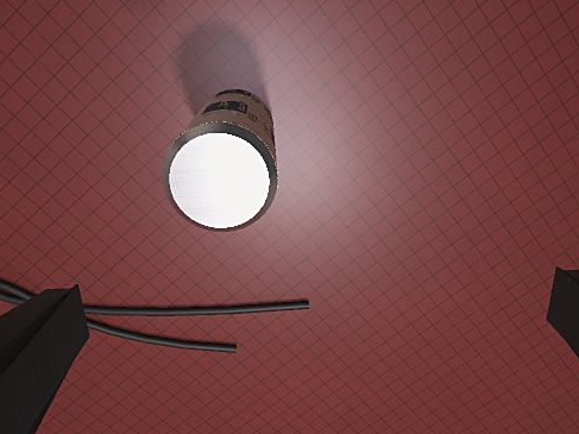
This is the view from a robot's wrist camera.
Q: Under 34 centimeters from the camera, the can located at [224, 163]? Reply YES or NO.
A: YES
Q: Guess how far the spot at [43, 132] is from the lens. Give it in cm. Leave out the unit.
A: 33.0
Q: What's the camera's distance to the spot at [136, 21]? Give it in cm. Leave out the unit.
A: 30.6
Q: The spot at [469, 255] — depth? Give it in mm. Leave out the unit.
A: 383
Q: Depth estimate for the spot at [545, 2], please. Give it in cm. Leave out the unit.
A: 31.4
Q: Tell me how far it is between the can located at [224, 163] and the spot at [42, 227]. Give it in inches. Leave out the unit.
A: 8.7
